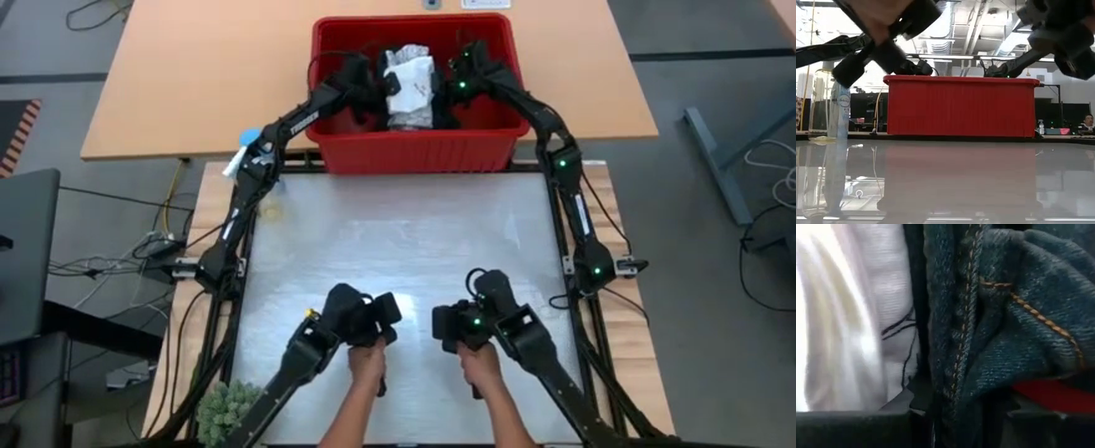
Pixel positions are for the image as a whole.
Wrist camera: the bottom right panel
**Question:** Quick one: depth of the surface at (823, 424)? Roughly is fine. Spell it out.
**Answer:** thirty-four millimetres

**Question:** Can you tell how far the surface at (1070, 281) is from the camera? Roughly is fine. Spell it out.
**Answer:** sixty-nine millimetres

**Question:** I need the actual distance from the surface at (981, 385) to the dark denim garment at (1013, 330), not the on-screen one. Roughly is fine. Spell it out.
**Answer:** twenty-three millimetres

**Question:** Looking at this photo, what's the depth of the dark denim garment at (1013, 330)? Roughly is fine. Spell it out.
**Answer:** seventy-six millimetres

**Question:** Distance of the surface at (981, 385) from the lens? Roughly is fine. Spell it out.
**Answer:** seventy-three millimetres

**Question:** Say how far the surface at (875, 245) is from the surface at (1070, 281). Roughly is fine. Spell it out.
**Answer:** eighty millimetres

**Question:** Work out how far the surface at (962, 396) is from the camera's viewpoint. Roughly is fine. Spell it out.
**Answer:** seventy-five millimetres

